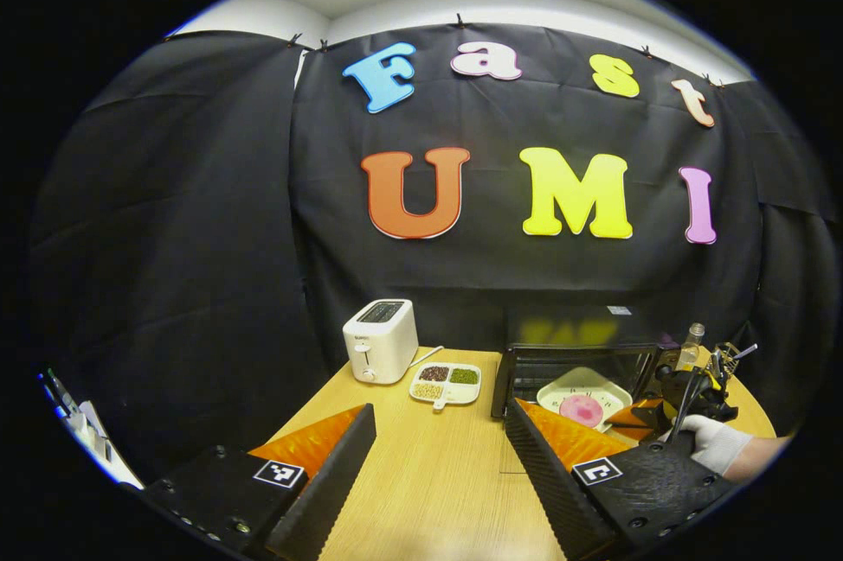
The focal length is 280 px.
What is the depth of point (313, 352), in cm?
83.6
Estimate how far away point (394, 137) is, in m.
0.706
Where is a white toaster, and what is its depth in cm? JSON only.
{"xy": [378, 331], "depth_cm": 55.0}
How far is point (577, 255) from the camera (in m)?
0.718
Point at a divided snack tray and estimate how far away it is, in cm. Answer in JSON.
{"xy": [447, 381], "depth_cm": 58.0}
